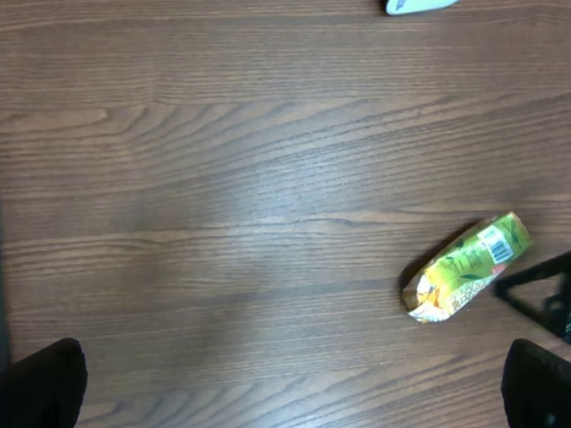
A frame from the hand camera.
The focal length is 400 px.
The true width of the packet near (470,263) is 5.2 cm.
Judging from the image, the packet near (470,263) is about 15.1 cm long.
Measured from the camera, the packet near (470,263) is 39.2 cm away.
